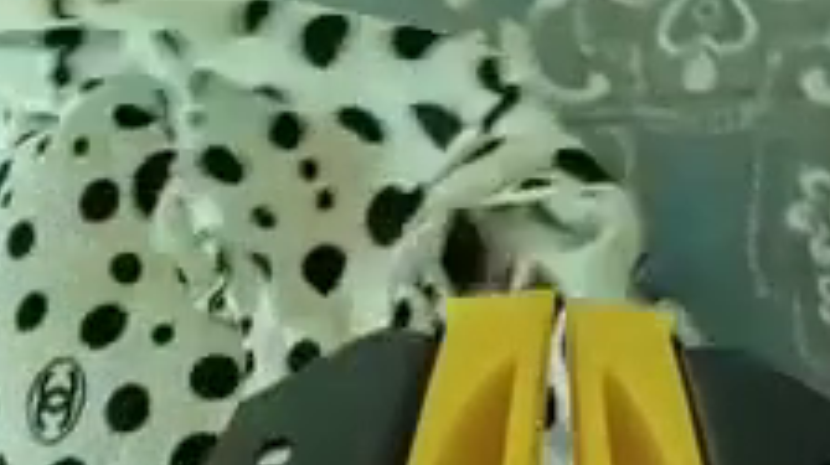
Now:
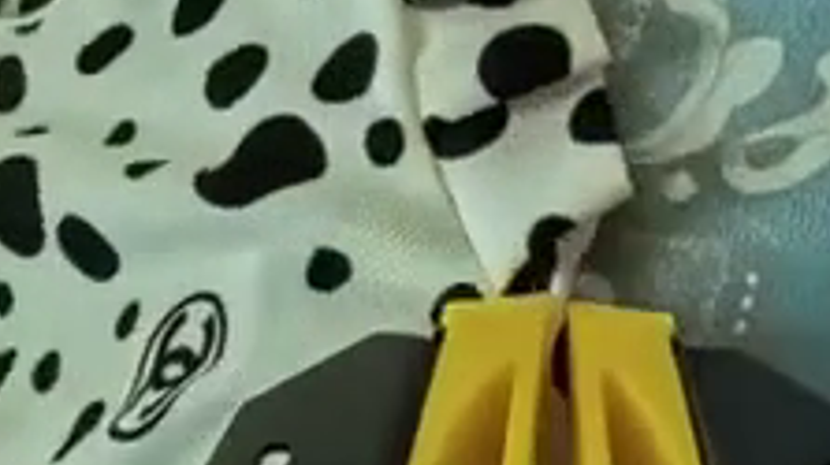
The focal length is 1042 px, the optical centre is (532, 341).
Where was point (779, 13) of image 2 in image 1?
out of view
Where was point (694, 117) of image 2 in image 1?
out of view
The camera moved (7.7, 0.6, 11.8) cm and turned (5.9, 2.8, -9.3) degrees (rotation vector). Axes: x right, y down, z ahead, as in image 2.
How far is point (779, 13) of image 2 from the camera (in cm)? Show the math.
Match in image 1: out of view, so can't triangulate
Depth ≈ 18.2 cm
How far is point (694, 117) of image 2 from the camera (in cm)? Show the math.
Match in image 1: out of view, so can't triangulate
Depth ≈ 18.2 cm
